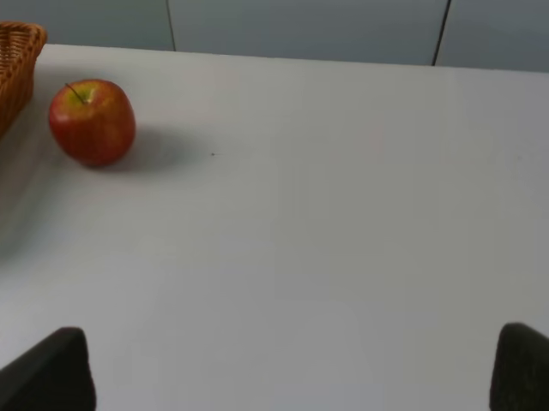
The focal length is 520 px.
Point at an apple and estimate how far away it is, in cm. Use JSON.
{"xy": [92, 120], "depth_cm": 48.6}
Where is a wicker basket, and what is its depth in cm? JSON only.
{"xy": [21, 40], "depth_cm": 58.6}
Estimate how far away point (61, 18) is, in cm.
78.5
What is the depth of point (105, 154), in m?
0.509
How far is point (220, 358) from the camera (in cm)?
39.3
